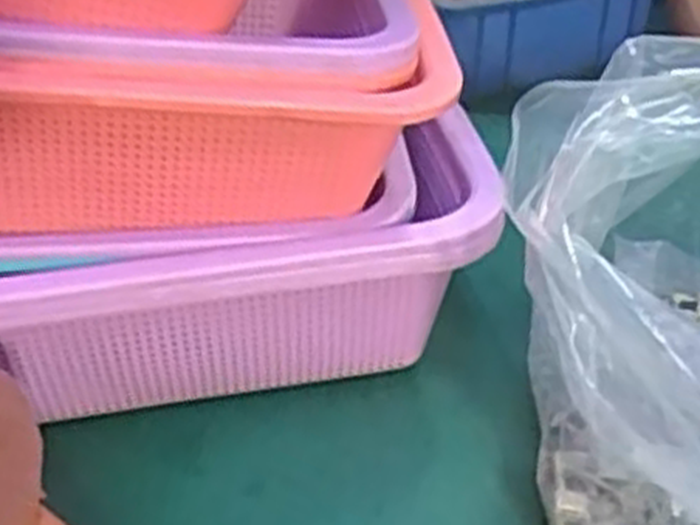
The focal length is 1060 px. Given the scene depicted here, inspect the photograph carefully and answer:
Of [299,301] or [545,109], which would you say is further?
[299,301]

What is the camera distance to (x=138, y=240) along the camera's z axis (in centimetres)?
37.6

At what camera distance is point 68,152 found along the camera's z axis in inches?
13.81

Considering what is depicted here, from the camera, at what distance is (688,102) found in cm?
33.5

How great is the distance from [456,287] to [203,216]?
15.3cm

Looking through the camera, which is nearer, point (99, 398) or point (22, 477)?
point (22, 477)

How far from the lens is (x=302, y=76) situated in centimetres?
33.6

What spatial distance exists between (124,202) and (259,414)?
0.11 metres

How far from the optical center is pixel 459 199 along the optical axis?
0.41m

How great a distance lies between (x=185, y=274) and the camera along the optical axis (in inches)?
14.44

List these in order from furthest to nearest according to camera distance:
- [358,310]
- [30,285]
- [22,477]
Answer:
[358,310], [30,285], [22,477]

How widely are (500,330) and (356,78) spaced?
0.597 feet

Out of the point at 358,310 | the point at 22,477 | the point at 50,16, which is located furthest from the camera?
the point at 358,310

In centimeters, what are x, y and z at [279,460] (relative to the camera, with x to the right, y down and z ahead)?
(-2.7, 7.7, 41.1)

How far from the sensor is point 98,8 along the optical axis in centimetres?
33.0

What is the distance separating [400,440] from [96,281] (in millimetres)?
138

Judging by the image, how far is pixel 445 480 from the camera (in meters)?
0.41

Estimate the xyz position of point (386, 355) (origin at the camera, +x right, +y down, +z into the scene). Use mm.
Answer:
(15, 39, 439)

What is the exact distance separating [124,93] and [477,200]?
137mm

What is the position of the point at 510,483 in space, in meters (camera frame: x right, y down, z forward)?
(0.062, 0.085, 0.405)

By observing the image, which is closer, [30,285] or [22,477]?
[22,477]

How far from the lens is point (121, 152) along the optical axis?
1.163 ft

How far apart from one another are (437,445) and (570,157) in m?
0.14
